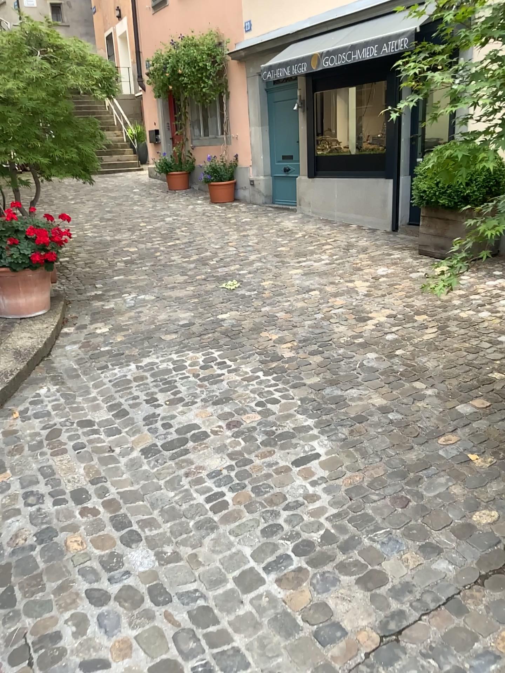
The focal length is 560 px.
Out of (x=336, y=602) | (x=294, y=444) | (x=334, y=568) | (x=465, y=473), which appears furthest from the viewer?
(x=294, y=444)

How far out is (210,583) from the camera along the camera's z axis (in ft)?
6.55

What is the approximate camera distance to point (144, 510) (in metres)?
2.37

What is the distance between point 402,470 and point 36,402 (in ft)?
6.92

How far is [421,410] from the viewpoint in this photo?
10.0 feet

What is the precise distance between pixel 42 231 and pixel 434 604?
3.79 m

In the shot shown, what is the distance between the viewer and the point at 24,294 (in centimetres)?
443

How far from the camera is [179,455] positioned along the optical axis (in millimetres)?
2766

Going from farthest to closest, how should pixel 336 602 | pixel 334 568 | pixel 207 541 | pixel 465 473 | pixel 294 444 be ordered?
pixel 294 444 > pixel 465 473 > pixel 207 541 > pixel 334 568 > pixel 336 602

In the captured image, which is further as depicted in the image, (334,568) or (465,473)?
(465,473)

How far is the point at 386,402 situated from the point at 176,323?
197 centimetres

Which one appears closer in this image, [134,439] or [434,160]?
[434,160]

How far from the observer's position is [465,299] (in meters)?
4.76

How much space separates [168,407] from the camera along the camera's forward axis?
3217mm

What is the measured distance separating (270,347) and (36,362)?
1.61 m

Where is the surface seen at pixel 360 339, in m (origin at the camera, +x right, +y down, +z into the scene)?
(0.78, 0.07, 4.02)

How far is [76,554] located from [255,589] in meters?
0.69

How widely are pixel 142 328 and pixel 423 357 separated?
2133 millimetres

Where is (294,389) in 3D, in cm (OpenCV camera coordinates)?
(26, 36, 335)

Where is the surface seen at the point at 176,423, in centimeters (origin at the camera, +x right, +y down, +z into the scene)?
(-41, 51, 305)

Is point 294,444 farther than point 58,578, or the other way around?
point 294,444

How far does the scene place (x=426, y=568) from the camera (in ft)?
6.60

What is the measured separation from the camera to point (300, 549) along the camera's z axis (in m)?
2.13
